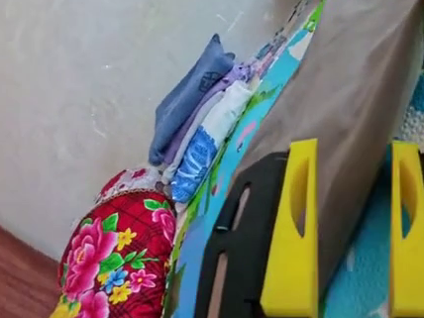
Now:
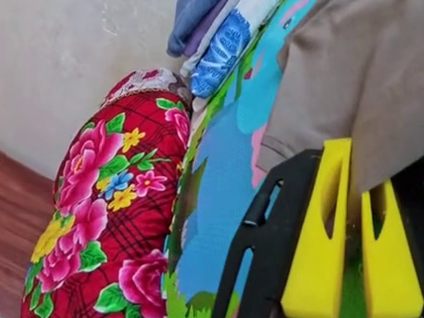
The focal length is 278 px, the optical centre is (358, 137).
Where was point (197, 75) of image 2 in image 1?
[176, 184]
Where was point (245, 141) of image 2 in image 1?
hidden
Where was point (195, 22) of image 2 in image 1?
[170, 136]
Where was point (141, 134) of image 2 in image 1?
[132, 234]
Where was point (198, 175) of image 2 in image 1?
[180, 276]
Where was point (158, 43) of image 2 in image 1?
[142, 145]
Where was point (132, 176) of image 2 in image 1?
[127, 274]
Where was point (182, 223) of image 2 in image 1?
[169, 316]
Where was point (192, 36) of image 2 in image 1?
[169, 147]
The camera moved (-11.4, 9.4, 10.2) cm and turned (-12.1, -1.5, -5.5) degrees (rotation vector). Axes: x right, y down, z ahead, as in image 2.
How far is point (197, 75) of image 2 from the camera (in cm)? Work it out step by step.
Match in image 1: (176, 184)
Lens distortion: too large to triangulate
Estimated depth ~ 65.8 cm
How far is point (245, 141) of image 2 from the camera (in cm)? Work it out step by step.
Match in image 1: hidden, so can't triangulate
Estimated depth ~ 39.8 cm
